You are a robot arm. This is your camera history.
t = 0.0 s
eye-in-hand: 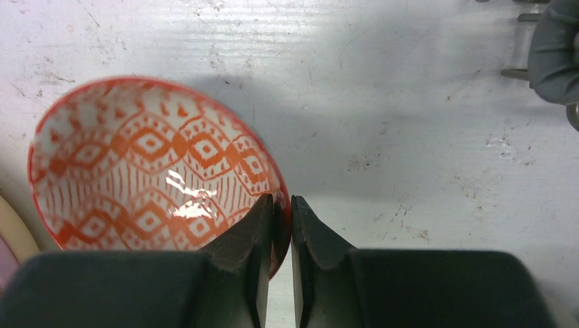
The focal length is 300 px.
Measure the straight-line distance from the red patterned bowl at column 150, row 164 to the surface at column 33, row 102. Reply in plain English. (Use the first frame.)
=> Straight-line distance, the red patterned bowl at column 150, row 164 to the surface at column 33, row 102: 9.2cm.
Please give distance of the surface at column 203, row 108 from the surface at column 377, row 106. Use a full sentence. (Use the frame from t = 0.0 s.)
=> In the real scene, the surface at column 203, row 108 and the surface at column 377, row 106 are separated by 9.0cm, point to point.
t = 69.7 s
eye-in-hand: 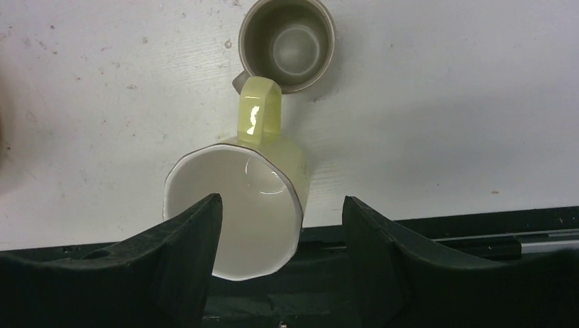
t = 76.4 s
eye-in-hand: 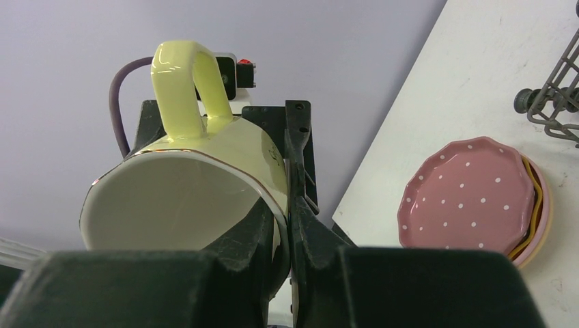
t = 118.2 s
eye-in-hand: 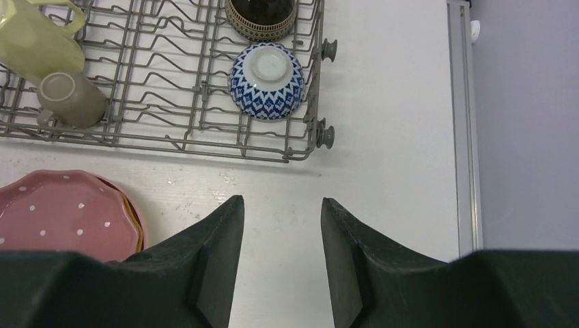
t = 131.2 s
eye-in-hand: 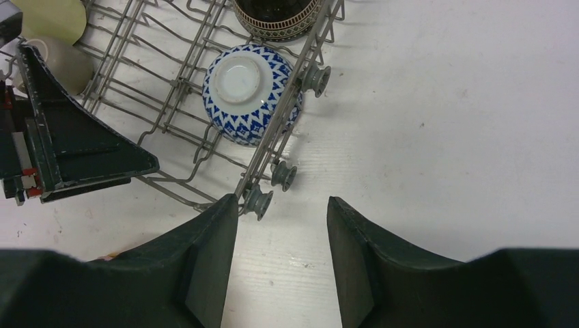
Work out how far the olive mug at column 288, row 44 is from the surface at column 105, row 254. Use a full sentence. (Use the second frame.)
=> The actual distance between the olive mug at column 288, row 44 and the surface at column 105, row 254 is close to 21.2cm.
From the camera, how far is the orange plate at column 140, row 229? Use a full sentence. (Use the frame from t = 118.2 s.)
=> The distance between the lens and the orange plate at column 140, row 229 is 35.0cm.
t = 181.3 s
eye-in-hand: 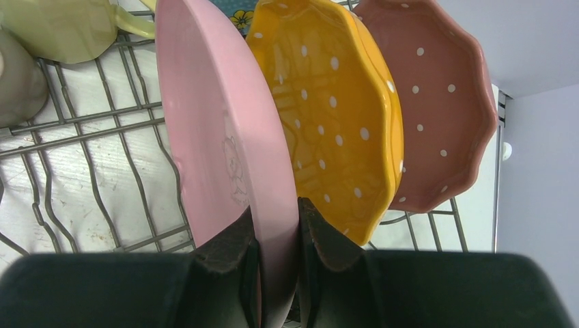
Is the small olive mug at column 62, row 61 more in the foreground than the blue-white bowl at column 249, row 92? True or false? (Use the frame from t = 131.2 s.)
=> False.
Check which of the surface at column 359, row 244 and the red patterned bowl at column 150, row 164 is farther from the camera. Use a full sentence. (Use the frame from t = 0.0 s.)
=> Of the surface at column 359, row 244 and the red patterned bowl at column 150, row 164, the more distant from the viewpoint is the surface at column 359, row 244.
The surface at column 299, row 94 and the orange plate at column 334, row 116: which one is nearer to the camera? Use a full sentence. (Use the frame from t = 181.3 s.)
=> In the depth comparison of the surface at column 299, row 94 and the orange plate at column 334, row 116, the closer one is the orange plate at column 334, row 116.
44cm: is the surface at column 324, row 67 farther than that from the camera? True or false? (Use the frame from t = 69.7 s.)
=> False.
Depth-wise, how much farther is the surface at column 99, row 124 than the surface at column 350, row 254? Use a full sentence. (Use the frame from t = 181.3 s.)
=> The camera's distance to the surface at column 99, row 124 is greater than its distance to the surface at column 350, row 254 by 17.7cm.
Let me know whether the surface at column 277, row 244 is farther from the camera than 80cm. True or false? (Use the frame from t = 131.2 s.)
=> False.
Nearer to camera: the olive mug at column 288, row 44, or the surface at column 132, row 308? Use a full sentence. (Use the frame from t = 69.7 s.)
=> Weighing the olive mug at column 288, row 44 against the surface at column 132, row 308 for camera distance, the nearer is the surface at column 132, row 308.
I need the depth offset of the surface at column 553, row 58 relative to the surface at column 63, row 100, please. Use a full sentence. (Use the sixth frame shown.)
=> Taking the surface at column 63, row 100 as the reference, the surface at column 553, row 58 is farther away by 22.8cm.
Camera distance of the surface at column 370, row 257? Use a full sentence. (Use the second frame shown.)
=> The range from the camera to the surface at column 370, row 257 is 10.0cm.
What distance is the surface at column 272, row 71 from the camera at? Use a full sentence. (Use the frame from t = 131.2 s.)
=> The surface at column 272, row 71 lies at roughly 30.1cm from the camera.
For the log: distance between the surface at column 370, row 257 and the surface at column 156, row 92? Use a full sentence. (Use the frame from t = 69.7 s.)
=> distance from the surface at column 370, row 257 to the surface at column 156, row 92 is roughly 25.2cm
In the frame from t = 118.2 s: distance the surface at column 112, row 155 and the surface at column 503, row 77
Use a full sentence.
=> The surface at column 503, row 77 lies at a distance from the surface at column 112, row 155 of about 62.5cm.
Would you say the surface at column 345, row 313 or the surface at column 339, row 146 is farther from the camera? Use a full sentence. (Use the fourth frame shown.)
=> Looking at the surface at column 345, row 313 and the surface at column 339, row 146, the one further back is the surface at column 339, row 146.
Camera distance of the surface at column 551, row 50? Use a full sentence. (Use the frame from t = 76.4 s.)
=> Along the camera's viewing axis, the surface at column 551, row 50 is 42.9cm out.
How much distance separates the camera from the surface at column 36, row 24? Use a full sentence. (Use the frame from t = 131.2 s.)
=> The surface at column 36, row 24 lies at roughly 37.2cm from the camera.
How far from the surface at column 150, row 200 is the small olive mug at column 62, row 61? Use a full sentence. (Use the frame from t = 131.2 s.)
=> Between the small olive mug at column 62, row 61 and the surface at column 150, row 200, the distance is 20.8cm.
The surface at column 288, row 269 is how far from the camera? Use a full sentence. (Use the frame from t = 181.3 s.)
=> The depth of the surface at column 288, row 269 is 10.0cm.
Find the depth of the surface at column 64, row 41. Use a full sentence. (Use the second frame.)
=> The surface at column 64, row 41 lies at roughly 27.7cm from the camera.
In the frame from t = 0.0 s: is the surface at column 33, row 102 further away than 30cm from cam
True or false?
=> False.
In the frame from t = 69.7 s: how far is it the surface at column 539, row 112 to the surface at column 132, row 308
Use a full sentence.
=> The distance separating the surface at column 539, row 112 and the surface at column 132, row 308 is roughly 29.5cm.
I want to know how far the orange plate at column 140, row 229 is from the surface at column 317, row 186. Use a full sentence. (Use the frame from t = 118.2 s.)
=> The orange plate at column 140, row 229 and the surface at column 317, row 186 sit about 23.9cm from each other.
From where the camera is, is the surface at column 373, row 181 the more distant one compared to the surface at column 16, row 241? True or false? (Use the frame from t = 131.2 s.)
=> False.
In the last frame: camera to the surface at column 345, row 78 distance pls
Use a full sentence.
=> Relative to the camera, the surface at column 345, row 78 sits at a depth of 17.8cm.
